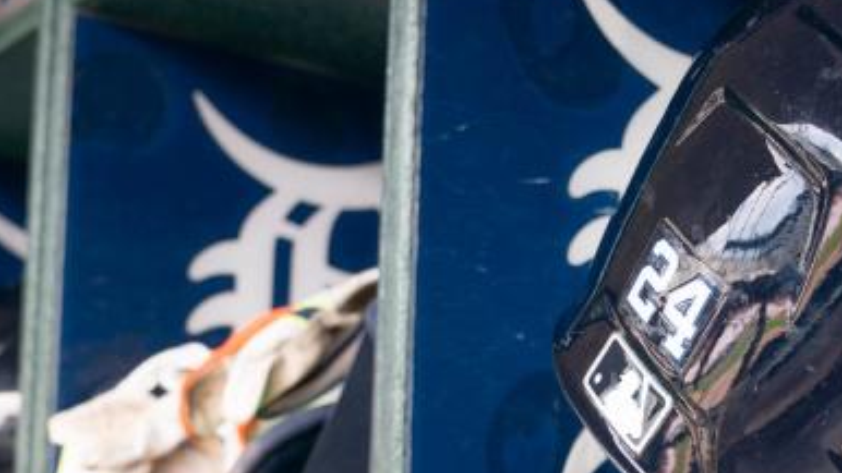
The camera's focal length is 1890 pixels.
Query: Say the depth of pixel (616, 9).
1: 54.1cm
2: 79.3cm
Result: 2
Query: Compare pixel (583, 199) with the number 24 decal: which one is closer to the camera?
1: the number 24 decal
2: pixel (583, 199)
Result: 1
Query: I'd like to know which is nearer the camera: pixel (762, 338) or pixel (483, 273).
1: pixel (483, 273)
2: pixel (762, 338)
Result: 2
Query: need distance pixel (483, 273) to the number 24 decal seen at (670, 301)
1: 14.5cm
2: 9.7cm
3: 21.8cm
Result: 1
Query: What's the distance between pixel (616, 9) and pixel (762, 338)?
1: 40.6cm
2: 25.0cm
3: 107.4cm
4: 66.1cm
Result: 2
